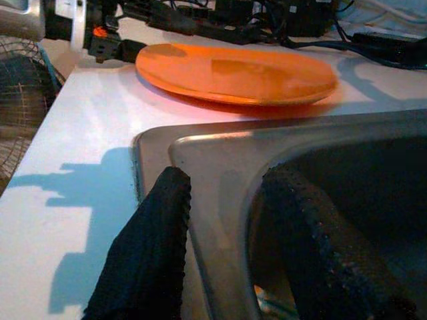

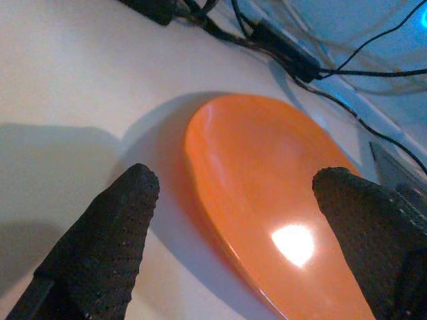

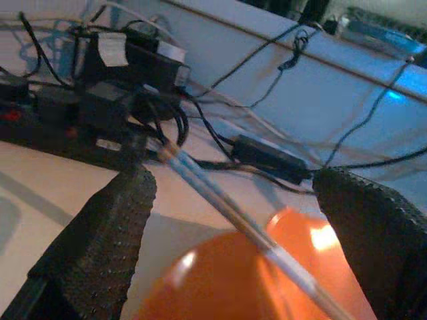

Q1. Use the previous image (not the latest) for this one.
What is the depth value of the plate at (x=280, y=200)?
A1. around 19.6 centimeters

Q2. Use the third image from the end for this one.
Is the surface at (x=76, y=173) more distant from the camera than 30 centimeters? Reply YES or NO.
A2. NO

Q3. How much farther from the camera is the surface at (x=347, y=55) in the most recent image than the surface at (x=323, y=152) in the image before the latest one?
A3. 13.6 centimeters

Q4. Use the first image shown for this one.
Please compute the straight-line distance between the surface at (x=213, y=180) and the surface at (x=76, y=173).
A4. around 7.9 centimeters

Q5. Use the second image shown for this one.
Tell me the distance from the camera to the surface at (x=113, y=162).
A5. around 14.2 centimeters

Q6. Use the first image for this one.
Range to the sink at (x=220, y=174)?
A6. around 15.3 centimeters

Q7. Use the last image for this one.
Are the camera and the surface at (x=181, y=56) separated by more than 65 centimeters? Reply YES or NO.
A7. NO

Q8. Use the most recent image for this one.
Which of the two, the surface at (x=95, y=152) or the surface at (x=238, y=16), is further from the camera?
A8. the surface at (x=238, y=16)

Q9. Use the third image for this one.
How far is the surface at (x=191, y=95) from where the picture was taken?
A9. around 51.5 centimeters

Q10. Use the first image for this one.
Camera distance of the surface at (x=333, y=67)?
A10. around 38.6 centimeters

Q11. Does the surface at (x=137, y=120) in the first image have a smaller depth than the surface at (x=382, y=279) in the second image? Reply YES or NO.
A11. NO

